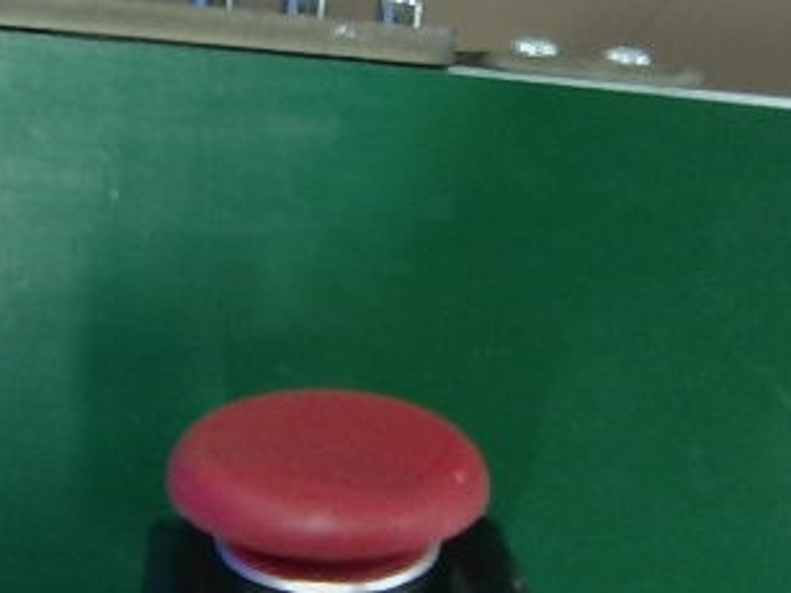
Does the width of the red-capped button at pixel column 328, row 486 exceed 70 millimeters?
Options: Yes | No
No
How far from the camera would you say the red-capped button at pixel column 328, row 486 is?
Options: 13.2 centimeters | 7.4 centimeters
13.2 centimeters
